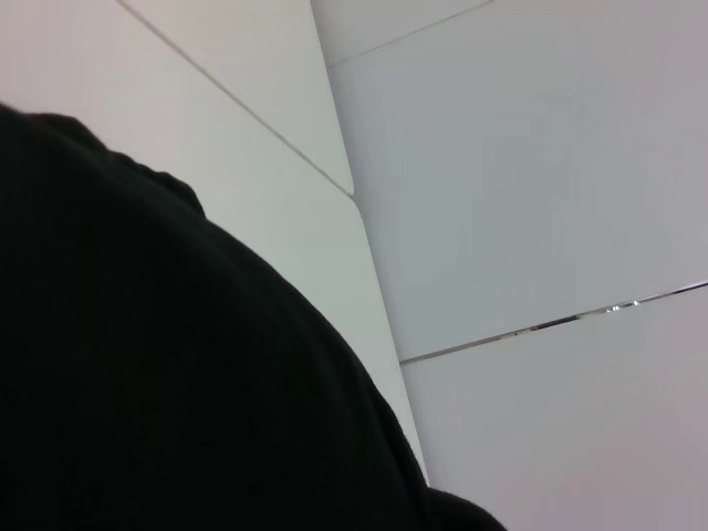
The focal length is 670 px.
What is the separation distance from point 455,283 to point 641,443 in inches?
9.41

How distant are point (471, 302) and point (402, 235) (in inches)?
4.27

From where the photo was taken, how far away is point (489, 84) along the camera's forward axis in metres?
0.74

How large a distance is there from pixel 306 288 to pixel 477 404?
0.942ft

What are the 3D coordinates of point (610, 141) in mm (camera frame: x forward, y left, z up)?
(694, -269, 131)

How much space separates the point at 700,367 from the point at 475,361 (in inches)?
8.42

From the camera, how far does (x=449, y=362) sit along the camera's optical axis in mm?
727

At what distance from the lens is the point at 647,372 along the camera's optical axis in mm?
669

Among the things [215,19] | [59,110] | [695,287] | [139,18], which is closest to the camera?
[59,110]

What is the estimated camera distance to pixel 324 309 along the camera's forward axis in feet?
1.80

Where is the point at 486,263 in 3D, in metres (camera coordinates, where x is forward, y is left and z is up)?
(0.725, -0.150, 0.006)

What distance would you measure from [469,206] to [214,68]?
0.35 m

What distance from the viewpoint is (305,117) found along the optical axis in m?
0.66

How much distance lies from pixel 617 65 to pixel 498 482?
447 mm

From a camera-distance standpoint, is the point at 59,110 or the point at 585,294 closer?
the point at 59,110

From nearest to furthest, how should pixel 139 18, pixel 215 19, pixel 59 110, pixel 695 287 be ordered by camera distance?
pixel 59 110 → pixel 139 18 → pixel 215 19 → pixel 695 287

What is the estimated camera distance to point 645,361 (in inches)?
26.39

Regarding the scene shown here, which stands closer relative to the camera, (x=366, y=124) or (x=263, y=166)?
(x=263, y=166)

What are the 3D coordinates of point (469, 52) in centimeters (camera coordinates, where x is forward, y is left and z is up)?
(74.8, -13.6, 24.0)

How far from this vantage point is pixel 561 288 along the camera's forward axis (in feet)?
2.29

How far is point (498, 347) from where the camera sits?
71.4 cm

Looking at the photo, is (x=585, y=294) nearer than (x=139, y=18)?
No

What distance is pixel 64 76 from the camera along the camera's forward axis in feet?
0.99
